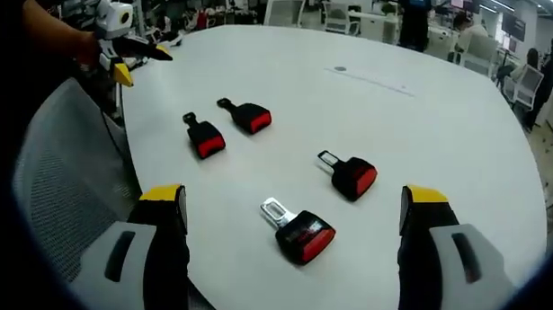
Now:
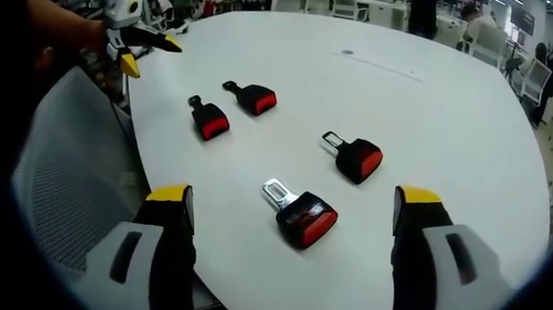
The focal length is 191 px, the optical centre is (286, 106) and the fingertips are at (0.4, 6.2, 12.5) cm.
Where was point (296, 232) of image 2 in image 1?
[295, 249]
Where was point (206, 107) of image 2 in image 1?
[201, 125]
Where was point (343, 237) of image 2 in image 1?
[341, 252]
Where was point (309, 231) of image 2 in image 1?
[308, 248]
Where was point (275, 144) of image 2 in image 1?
[271, 163]
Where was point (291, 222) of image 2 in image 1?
[291, 239]
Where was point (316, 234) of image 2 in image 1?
[315, 250]
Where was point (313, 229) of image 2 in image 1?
[312, 246]
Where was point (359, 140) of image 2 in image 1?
[354, 159]
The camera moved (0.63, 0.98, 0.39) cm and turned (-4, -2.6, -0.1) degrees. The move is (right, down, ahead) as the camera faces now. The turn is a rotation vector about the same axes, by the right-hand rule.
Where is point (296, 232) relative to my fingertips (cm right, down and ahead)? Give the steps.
Same point in image 1: (295, 249)
Lens distortion: too large to triangulate
Depth by eye ≈ 14.9 cm
Right of the camera ≈ 0.9 cm
Down from the camera ≈ 11.8 cm
From the fingertips = (right, down, depth) - fingertips = (0.9, 11.8, 14.9) - (0.4, 6.2, 12.5) = (0.5, 5.6, 2.4) cm
Is that point where the fingertips would close? no
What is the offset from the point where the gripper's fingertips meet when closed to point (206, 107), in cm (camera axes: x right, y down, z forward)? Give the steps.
Same point in image 1: (201, 125)
Lens distortion: small
Without the rotation = (201, 125) rotated by (4, 2.6, 0.1) degrees = (212, 111)
Shift in x = 212 - 206 = 6 px, too small to triangulate
Depth by eye ≈ 32.6 cm
Right of the camera ≈ -14.6 cm
Down from the camera ≈ 0.2 cm
From the fingertips = (right, down, depth) - fingertips = (-14.6, 0.2, 32.6) - (0.4, 6.2, 12.5) = (-15.0, -6.0, 20.1) cm
Is that point where the fingertips would close? no
